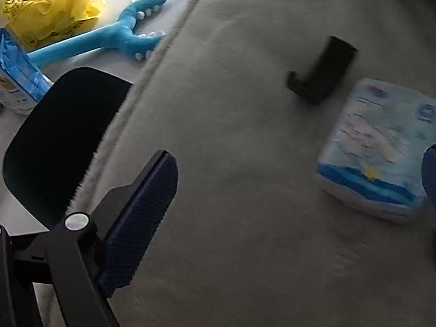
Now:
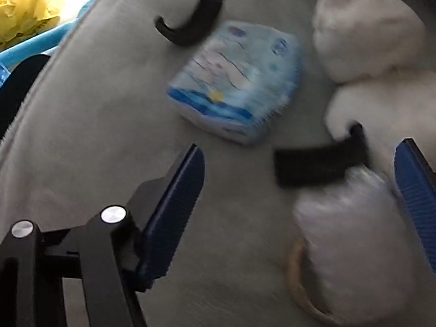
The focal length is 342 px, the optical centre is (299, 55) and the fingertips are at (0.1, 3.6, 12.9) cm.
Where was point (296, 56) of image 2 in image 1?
out of view
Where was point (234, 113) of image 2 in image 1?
[394, 194]
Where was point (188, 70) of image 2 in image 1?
[336, 141]
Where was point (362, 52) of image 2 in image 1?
out of view
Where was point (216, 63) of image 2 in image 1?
[365, 132]
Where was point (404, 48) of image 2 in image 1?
out of view
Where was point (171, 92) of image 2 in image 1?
[322, 170]
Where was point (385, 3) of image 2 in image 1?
out of view
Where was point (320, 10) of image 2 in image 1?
out of view
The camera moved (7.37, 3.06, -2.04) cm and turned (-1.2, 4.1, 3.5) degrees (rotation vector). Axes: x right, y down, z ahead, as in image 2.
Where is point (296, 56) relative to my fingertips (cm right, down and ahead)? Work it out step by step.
Same point in image 1: out of view, so can't triangulate
Estimated depth ≈ 20.4 cm
Right of the camera = (x − centre x) × depth ÷ focal length = (296 − 299) × 20.4 ÷ 342 = -0.2 cm
Down from the camera = (y − centre y) × depth ÷ focal length = (56 − 55) × 20.4 ÷ 342 = 0.1 cm
From the fingertips = (right, down, depth) − fingertips = (-0.2, 0.1, 20.4) − (0.1, 3.6, 12.9) = (-0.3, -3.5, 7.5) cm
Is that point where the fingertips would close? no
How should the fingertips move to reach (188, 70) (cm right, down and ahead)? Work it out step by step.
Same point in image 1: (336, 141)
Lens distortion: small
Corrected for the turn = (336, 141) rotated by (1.2, -4.1, -3.5) degrees = (316, 131)
Shift in x = 316 − 188 = 128 px
Pixels from centre = 316 − 299 = 17 px
Depth = (focal length × move right − pixels from centre × move ahead) ÷ shift = (342 × 7.37 − 17 × (-2.04)) ÷ 128 = (2520.54 − (-34.68)) ÷ 128 = 2555.22 ÷ 128 = 20.0 cm
Right of the camera ≈ -6.7 cm
Down from the camera ≈ 0.9 cm
From the fingertips = (right, down, depth) − fingertips = (-6.7, 0.9, 20.0) − (0.1, 3.6, 12.9) = (-6.8, -2.7, 7.1) cm
Is that point where the fingertips would close? no
